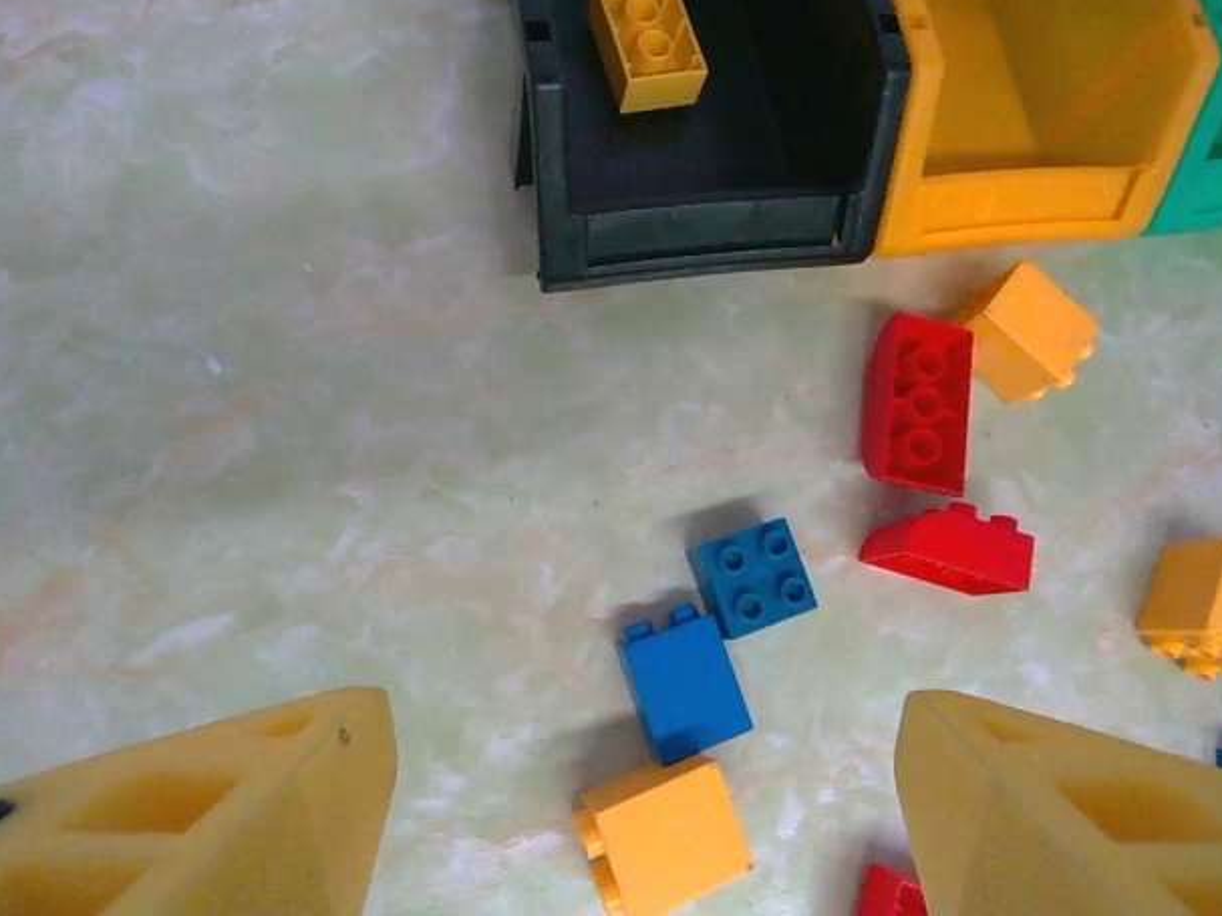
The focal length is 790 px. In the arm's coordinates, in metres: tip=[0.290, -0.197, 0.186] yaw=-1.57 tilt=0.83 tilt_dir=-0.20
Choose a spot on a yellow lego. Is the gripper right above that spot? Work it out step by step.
Yellow lego: pixel (661, 830)
Going straight down, the gripper lands at: (533, 674)
Error right in the picture ≈ 0.036 m
Error up in the picture ≈ -0.042 m
Picture right, in the arm's axes = (cos(yaw), sin(yaw)) = (cos(-1.57), sin(-1.57)) = (0.001, -1.000)
Picture up, in the arm's axes = (-sin(yaw), cos(yaw)) = (1.000, 0.001)
Move = error right * picture right + error up * picture up = 0.036 * (0.001, -1.000) + (-0.042) * (1.000, 0.001) = (-0.042, -0.036) m
Target = tip + move = (0.290, -0.197) + (-0.042, -0.036) = (0.248, -0.233) m
Length of the move = sqrt((-0.042)^2 + (-0.036)^2) = 0.055 m
Lined up (within 0.02 m)? 0.055 >= 0.02, so no
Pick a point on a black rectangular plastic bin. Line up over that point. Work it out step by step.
Black rectangular plastic bin: pixel (749, 200)
Going straight down, the gripper lands at: (533, 674)
Error right in the picture ≈ 0.060 m
Error up in the picture ≈ 0.151 m
Picture right, in the arm's axes = (cos(yaw), sin(yaw)) = (cos(-1.57), sin(-1.57)) = (0.001, -1.000)
Picture up, in the arm's axes = (-sin(yaw), cos(yaw)) = (1.000, 0.001)
Move = error right * picture right + error up * picture up = 0.060 * (0.001, -1.000) + 0.151 * (1.000, 0.001) = (0.151, -0.060) m
Target = tip + move = (0.290, -0.197) + (0.151, -0.060) = (0.441, -0.257) m
Length of the move = sqrt(0.151^2 + (-0.060)^2) = 0.162 m
Lined up before moving (within 0.02 m)? 0.162 >= 0.02, so no
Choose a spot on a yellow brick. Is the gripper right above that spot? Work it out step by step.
Yellow brick: pixel (1035, 333)
Going straight down, the gripper lands at: (533, 674)
Error right in the picture ≈ 0.174 m
Error up in the picture ≈ 0.122 m
Picture right, in the arm's axes = (cos(yaw), sin(yaw)) = (cos(-1.57), sin(-1.57)) = (0.001, -1.000)
Picture up, in the arm's axes = (-sin(yaw), cos(yaw)) = (1.000, 0.001)
Move = error right * picture right + error up * picture up = 0.174 * (0.001, -1.000) + 0.122 * (1.000, 0.001) = (0.122, -0.174) m
Target = tip + move = (0.290, -0.197) + (0.122, -0.174) = (0.412, -0.371) m
Length of the move = sqrt(0.122^2 + (-0.174)^2) = 0.213 m
Lined up (within 0.02 m)? 0.213 >= 0.02, so no
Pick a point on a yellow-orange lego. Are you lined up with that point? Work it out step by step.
Yellow-orange lego: pixel (1210, 613)
Going straight down, the gripper lands at: (533, 674)
Error right in the picture ≈ 0.233 m
Error up in the picture ≈ 0.023 m
Picture right, in the arm's axes = (cos(yaw), sin(yaw)) = (cos(-1.57), sin(-1.57)) = (0.001, -1.000)
Picture up, in the arm's axes = (-sin(yaw), cos(yaw)) = (1.000, 0.001)
Move = error right * picture right + error up * picture up = 0.233 * (0.001, -1.000) + 0.023 * (1.000, 0.001) = (0.023, -0.233) m
Target = tip + move = (0.290, -0.197) + (0.023, -0.233) = (0.313, -0.430) m
Length of the move = sqrt(0.023^2 + (-0.233)^2) = 0.234 m
Lined up (within 0.02 m)? 0.234 >= 0.02, so no
